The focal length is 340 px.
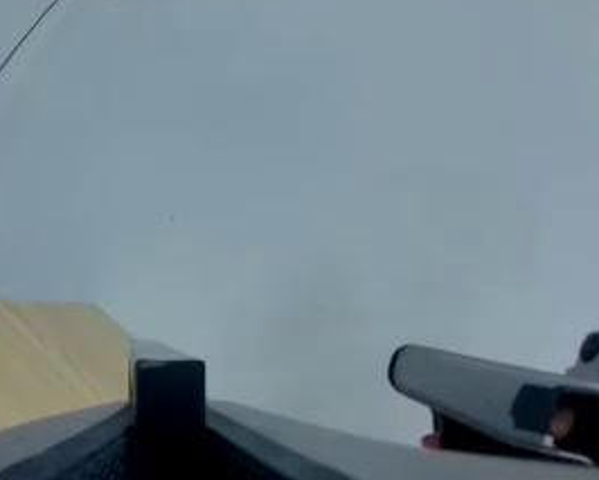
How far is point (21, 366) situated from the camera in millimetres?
284

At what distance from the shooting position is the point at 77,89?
0.708 m

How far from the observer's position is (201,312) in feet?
1.987

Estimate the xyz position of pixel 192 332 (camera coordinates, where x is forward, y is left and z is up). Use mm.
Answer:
(600, 189, -175)

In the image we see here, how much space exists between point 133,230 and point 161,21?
0.568 meters

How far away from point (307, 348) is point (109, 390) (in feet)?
1.090

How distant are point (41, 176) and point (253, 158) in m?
0.545

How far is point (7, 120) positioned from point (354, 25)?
92.9 centimetres

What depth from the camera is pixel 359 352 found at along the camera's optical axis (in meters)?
0.589

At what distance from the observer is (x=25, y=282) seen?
0.626 m

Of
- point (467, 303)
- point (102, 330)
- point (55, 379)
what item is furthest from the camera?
point (467, 303)

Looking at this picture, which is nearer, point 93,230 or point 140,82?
point 93,230

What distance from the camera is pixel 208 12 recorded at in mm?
732

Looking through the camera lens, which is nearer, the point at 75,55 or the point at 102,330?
the point at 102,330

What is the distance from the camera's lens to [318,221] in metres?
0.629

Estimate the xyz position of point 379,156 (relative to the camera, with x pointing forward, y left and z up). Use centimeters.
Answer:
(64.7, -15.0, 14.9)

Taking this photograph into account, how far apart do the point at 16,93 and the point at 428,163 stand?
102.5 centimetres

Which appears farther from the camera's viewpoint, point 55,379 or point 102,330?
point 102,330

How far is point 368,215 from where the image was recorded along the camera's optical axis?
628mm

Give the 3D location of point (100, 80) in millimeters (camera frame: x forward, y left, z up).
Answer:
(711, 481, 424)

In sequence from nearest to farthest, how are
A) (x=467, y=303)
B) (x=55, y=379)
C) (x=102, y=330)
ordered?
(x=55, y=379)
(x=102, y=330)
(x=467, y=303)

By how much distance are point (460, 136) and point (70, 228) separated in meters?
0.829

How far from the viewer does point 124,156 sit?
667mm
